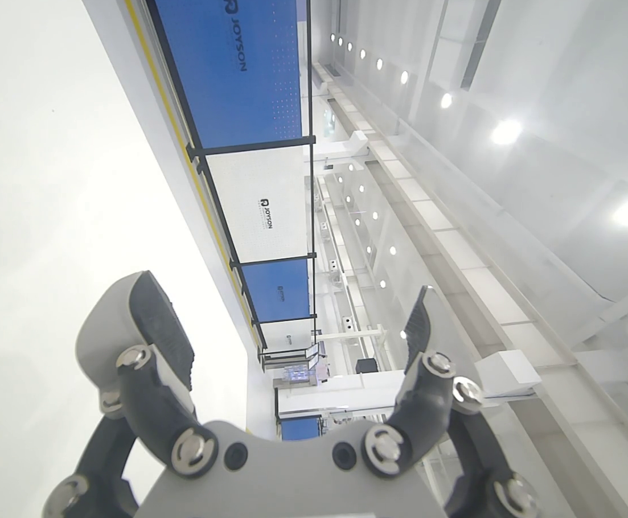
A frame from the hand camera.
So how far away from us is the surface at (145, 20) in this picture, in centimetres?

166.0

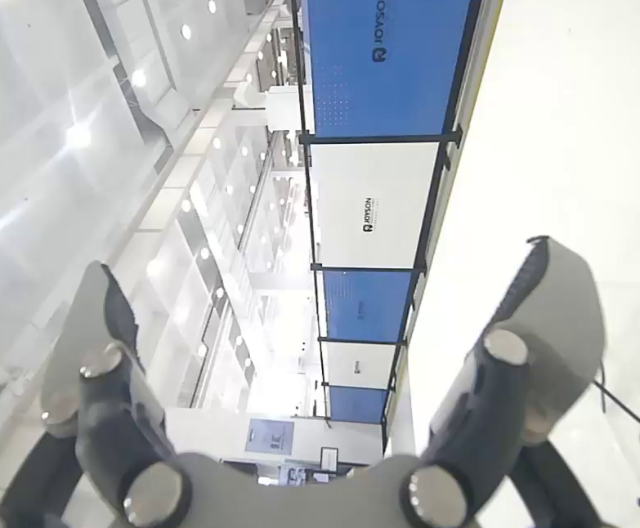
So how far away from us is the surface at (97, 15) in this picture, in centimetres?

466.0

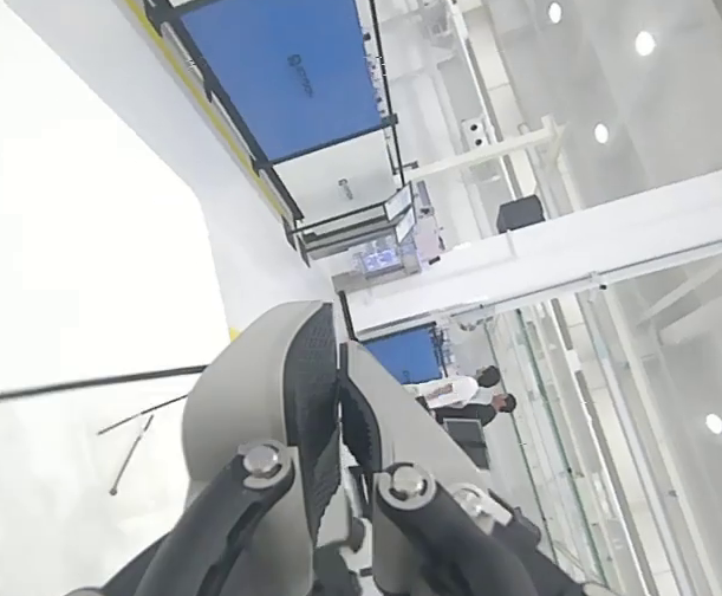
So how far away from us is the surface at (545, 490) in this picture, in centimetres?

452.4

